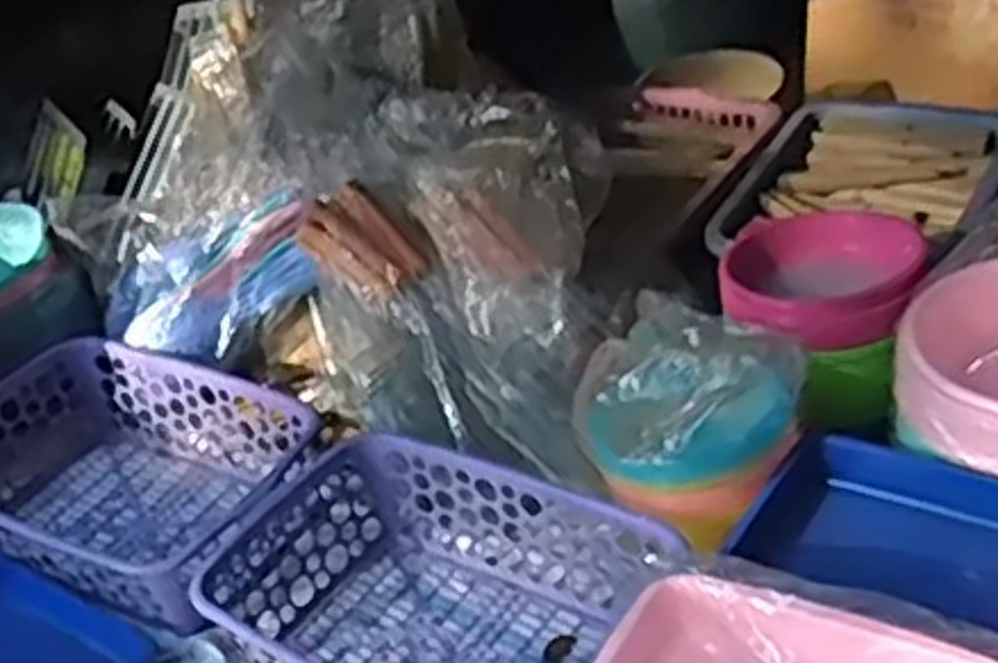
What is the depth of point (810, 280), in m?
1.380
